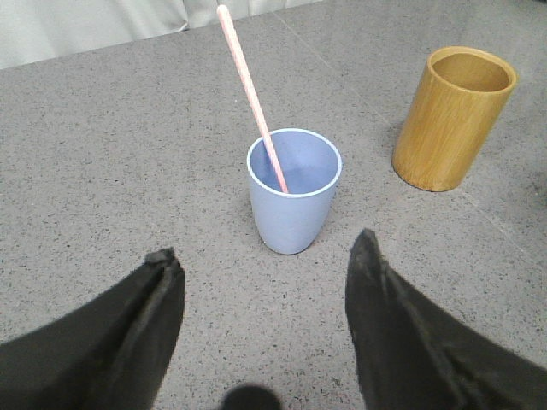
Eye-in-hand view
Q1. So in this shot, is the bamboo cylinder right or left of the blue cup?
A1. Right

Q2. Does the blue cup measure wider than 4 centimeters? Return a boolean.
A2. True

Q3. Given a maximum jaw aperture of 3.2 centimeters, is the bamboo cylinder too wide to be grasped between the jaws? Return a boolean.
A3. True

